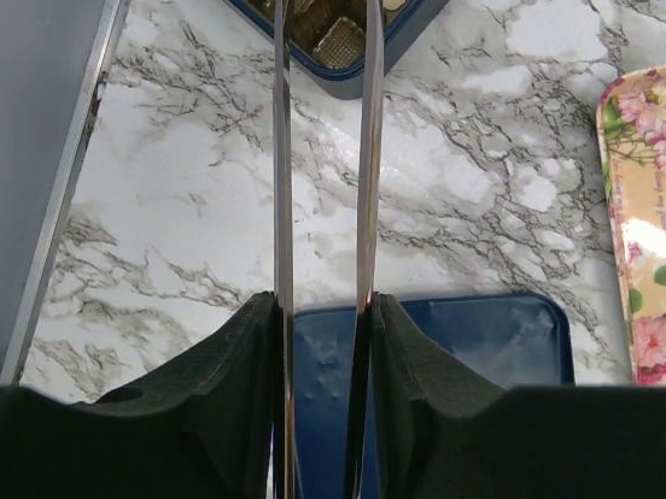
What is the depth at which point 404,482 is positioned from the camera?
71 millimetres

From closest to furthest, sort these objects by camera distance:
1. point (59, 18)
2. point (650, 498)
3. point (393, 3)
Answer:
point (650, 498) → point (393, 3) → point (59, 18)

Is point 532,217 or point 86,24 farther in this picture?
point 86,24

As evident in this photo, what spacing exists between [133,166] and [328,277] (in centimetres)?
15.4

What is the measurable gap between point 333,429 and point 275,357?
0.692 ft

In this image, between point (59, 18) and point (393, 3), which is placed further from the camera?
point (59, 18)

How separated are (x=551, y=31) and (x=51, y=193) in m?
0.361

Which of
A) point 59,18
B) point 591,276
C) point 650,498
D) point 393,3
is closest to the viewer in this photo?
point 650,498

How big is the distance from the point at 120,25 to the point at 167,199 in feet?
0.395

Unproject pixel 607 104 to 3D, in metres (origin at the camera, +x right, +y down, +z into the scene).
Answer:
(0.163, -0.086, 0.272)

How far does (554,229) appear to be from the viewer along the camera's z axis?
29.1cm

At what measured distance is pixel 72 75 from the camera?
0.341m

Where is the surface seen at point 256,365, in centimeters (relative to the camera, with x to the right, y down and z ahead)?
(-1.7, 2.6, 10.6)

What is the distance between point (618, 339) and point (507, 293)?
0.247 feet

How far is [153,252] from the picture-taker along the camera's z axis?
12.98 inches

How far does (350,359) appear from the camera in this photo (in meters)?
0.316

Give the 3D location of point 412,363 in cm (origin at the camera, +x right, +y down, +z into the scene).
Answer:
(1.5, 2.1, 8.8)

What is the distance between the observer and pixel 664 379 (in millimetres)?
287

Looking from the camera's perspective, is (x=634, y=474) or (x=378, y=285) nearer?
(x=634, y=474)

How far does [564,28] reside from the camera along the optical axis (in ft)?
0.910

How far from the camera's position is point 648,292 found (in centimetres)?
28.3

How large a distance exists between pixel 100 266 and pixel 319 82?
0.654ft

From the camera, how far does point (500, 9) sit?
11.07 inches
